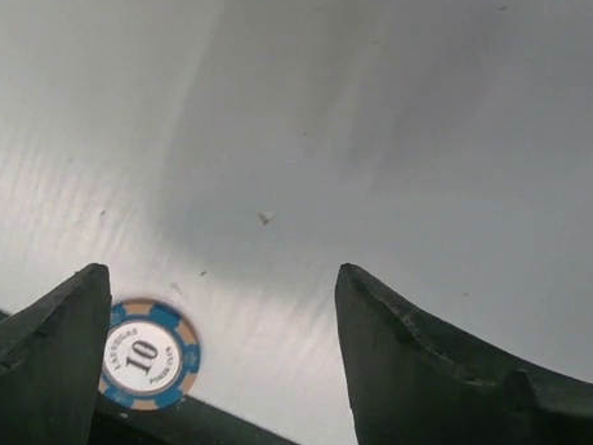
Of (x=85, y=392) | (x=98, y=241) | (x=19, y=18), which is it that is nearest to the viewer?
(x=85, y=392)

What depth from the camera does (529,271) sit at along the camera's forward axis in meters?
0.187

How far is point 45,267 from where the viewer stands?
178mm

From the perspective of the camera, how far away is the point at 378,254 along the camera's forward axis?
183 mm

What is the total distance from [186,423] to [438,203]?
0.119 meters

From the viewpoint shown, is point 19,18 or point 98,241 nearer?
point 19,18

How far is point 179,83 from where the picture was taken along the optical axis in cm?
16.4

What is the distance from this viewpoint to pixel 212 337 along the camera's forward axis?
7.39 inches

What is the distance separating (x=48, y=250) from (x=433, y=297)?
12.8cm

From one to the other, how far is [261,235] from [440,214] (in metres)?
0.056

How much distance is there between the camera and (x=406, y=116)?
6.74 inches

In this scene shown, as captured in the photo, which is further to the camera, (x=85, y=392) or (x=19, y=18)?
(x=19, y=18)

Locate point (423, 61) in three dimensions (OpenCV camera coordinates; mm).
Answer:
(37, -47, 167)

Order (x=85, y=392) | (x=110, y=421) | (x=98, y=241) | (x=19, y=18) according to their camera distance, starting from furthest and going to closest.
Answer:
1. (x=110, y=421)
2. (x=98, y=241)
3. (x=19, y=18)
4. (x=85, y=392)

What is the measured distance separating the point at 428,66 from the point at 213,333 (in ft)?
0.356

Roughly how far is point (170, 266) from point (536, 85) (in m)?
0.124

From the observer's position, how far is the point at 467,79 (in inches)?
6.67

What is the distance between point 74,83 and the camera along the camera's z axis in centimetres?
16.2

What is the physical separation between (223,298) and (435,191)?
0.076 meters

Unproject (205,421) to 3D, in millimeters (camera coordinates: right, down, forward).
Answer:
(-34, 73, 204)

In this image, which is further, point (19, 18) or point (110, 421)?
point (110, 421)

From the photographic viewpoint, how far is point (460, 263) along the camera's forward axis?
0.607 ft

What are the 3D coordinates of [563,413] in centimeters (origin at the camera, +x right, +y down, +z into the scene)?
(2.5, 1.8, 5.6)
